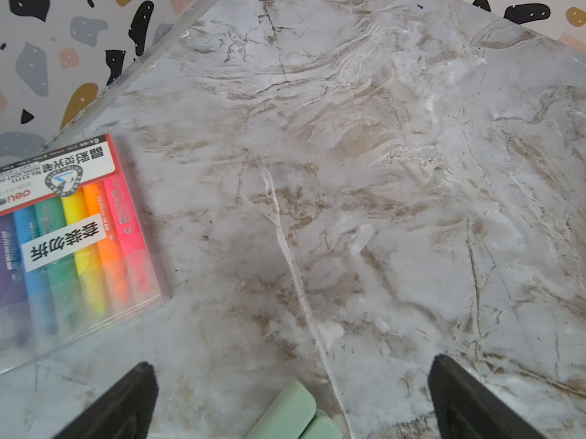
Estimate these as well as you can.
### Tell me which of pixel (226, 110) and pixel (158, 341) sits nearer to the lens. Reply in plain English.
The nearer one is pixel (158, 341).

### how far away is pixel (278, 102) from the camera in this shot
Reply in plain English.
The depth is 26.3 cm.

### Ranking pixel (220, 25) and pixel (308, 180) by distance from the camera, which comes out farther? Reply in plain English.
Pixel (220, 25) is the farther one.

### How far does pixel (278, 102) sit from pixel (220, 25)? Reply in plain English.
Just about 11.6 cm.

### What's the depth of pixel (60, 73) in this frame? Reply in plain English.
Pixel (60, 73) sits about 26.2 cm away.

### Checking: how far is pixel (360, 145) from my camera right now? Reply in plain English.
The camera is 25.3 cm from pixel (360, 145).

